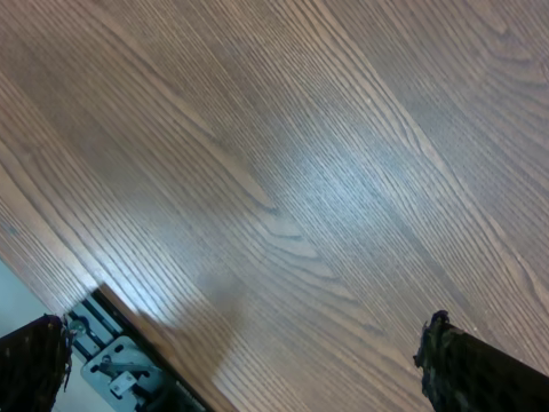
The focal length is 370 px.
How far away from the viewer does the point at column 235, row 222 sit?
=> 0.388 m
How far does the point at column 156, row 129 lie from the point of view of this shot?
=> 0.370 m
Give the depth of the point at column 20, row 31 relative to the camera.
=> 0.349 m
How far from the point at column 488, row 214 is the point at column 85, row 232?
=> 0.425 m
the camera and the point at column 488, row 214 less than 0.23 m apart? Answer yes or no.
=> no
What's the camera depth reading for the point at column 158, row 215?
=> 0.382 m
